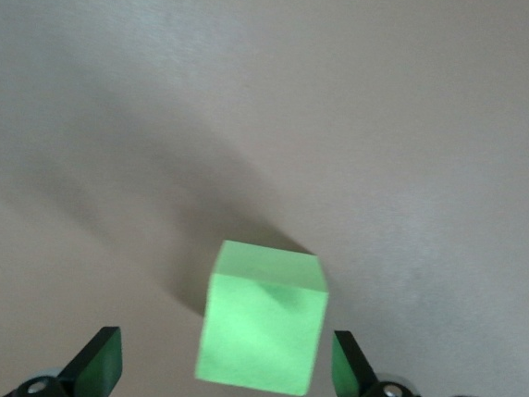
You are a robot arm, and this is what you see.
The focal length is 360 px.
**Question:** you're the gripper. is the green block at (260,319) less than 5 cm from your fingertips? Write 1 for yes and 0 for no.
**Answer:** 1

